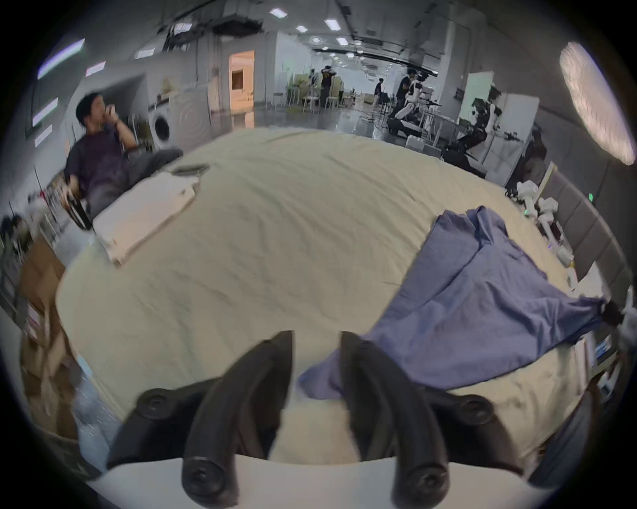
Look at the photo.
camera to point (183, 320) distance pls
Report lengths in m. 0.194 meters.
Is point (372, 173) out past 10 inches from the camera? Yep.
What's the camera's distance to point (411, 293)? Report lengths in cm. 24.2 centimeters.
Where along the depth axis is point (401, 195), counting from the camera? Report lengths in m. 0.430 meters.
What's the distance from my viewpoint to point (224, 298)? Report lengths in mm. 222 millimeters.
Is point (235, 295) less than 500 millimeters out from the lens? Yep.
